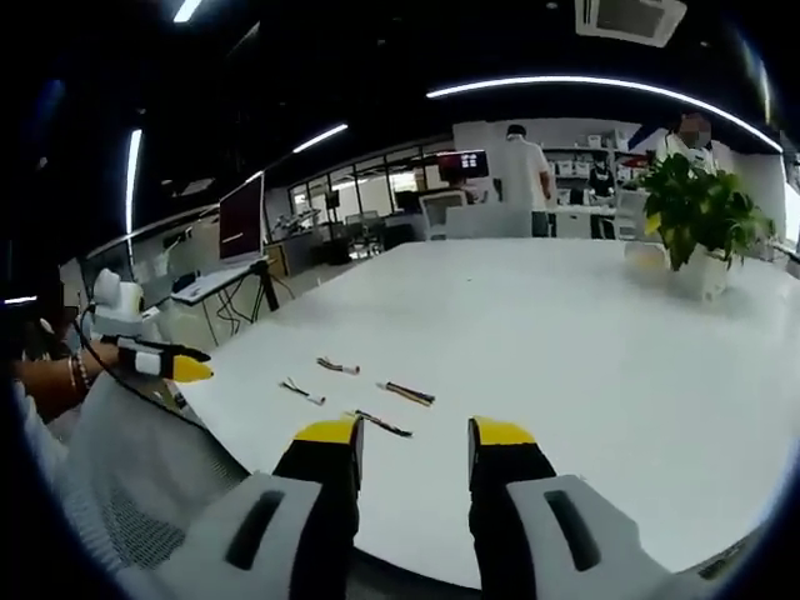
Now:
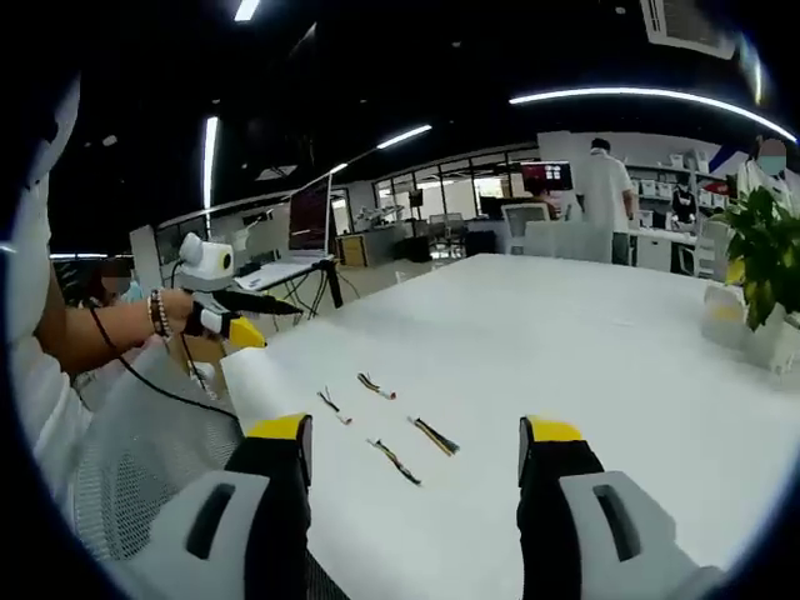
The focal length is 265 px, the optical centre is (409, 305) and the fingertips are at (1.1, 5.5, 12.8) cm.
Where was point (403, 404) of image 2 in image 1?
[368, 375]
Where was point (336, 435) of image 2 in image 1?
[314, 415]
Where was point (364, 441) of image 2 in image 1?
[342, 414]
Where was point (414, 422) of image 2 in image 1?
[385, 387]
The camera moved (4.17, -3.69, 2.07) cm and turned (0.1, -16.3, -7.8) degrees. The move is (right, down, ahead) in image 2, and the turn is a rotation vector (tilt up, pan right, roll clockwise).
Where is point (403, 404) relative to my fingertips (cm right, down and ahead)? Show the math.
Same point in image 1: (368, 375)
Lens distortion: small
Corrected for the turn = (368, 375) rotated by (-0.1, 16.3, 7.8) degrees = (435, 374)
Disparity in x = 435 − 403 = 32 px
Pixels from centre = 435 − 409 = 26 px
Depth = (focal length × move right − pixels from centre × move ahead) ÷ disparity = (265 × 4.17 − 26 × 2.07) ÷ 32 = (1105.05 − 53.82) ÷ 32 = 1051.23 ÷ 32 = 32.9 cm
Right of the camera ≈ -0.8 cm
Down from the camera ≈ 13.0 cm
Offset = (right, down, depth) − fingertips = (-0.8, 13.0, 32.9) − (1.1, 5.5, 12.8) = (-1.9, 7.5, 20.1) cm
Would the fingertips close on that exact spot? no
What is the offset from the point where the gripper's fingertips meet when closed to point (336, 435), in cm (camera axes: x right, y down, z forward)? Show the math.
Same point in image 1: (314, 415)
Lens distortion: too large to triangulate
Depth ≈ 29.1 cm
Right of the camera ≈ -9.0 cm
Down from the camera ≈ 16.2 cm
Offset = (right, down, depth) − fingertips = (-9.0, 16.2, 29.1) − (1.1, 5.5, 12.8) = (-10.1, 10.7, 16.3) cm
Would the fingertips close on that exact spot? no
